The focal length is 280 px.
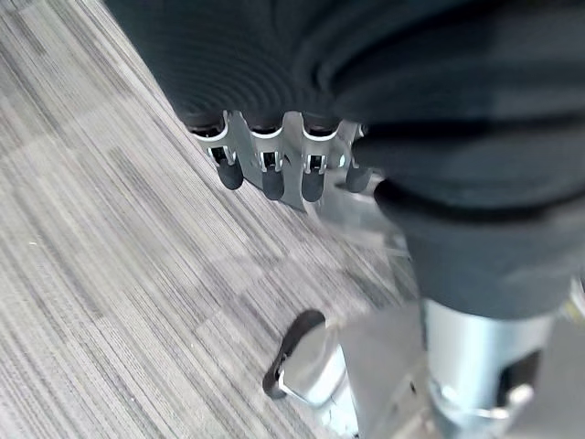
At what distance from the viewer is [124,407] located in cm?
50.4

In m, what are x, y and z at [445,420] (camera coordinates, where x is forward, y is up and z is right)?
(0.153, -0.098, 0.078)

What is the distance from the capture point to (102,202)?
22.87 inches

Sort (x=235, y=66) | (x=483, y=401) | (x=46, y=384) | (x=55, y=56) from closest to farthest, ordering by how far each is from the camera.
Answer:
(x=235, y=66), (x=483, y=401), (x=46, y=384), (x=55, y=56)

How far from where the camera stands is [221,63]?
0.061m

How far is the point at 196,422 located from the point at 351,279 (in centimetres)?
39.6

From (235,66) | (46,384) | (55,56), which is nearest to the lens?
(235,66)

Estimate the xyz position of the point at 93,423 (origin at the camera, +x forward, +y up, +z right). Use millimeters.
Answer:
(492, -324, -353)

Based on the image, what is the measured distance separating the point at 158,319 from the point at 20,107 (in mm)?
531

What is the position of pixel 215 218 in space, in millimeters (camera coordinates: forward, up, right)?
(607, 37, -177)

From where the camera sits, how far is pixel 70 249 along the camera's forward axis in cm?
55.3

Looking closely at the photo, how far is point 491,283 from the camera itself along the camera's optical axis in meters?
0.073

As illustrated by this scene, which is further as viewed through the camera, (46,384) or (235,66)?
(46,384)

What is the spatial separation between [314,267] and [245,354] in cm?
22.0

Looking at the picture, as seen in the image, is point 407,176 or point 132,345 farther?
point 132,345

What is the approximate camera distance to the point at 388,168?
0.226 feet

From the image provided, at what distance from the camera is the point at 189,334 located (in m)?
0.547

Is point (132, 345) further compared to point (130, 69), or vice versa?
point (130, 69)

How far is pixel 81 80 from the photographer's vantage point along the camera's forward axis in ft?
2.036

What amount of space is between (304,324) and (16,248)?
56.4 cm

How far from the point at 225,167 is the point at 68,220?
56.3cm

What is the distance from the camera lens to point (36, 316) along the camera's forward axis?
51.7 cm

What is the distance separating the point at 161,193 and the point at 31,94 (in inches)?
13.54
